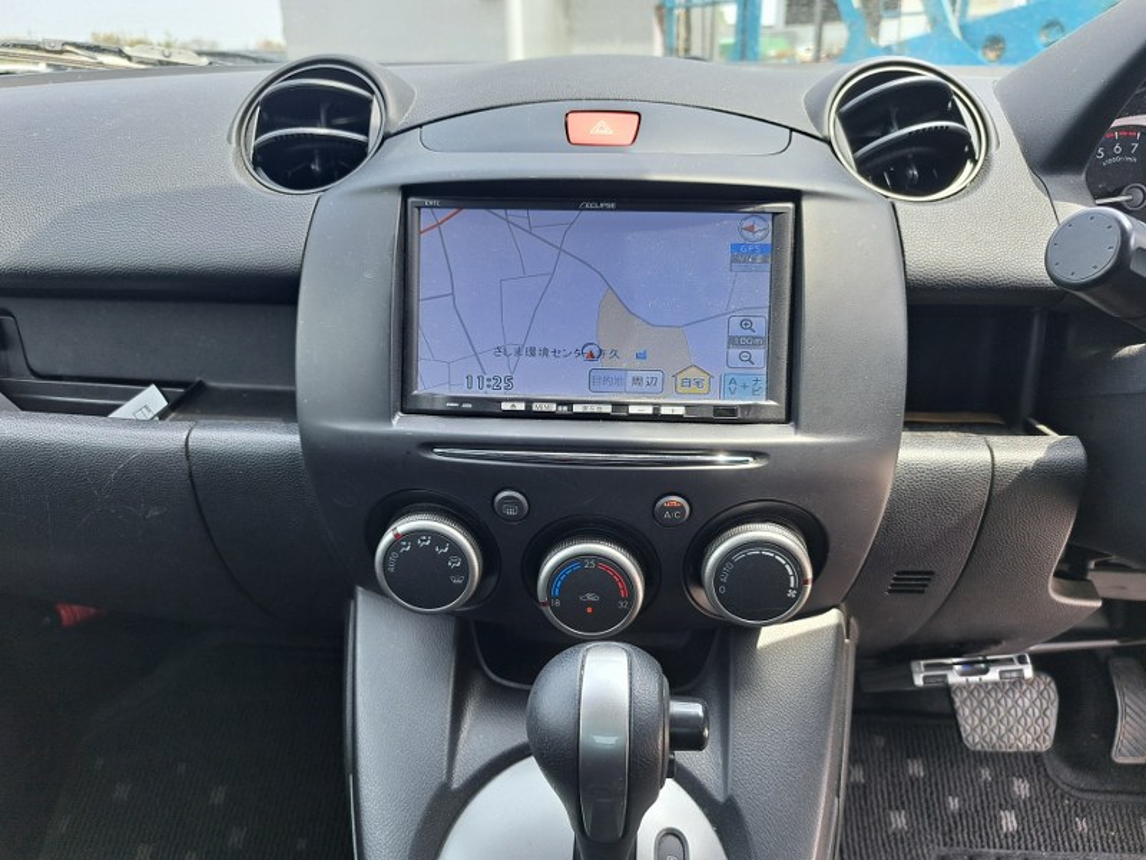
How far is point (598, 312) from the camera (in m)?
0.349
